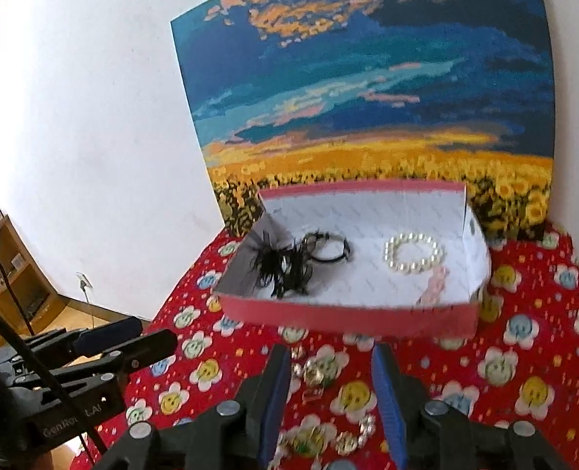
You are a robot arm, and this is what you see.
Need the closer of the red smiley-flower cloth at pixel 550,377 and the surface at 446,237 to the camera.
The red smiley-flower cloth at pixel 550,377
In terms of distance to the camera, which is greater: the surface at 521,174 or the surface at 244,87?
The surface at 244,87
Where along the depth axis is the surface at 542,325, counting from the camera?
204 mm
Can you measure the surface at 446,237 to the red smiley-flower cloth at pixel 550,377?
223 mm
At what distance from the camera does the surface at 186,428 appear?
68 mm
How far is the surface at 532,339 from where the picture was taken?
199 mm
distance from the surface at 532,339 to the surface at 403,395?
233 mm
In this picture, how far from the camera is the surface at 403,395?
75 mm
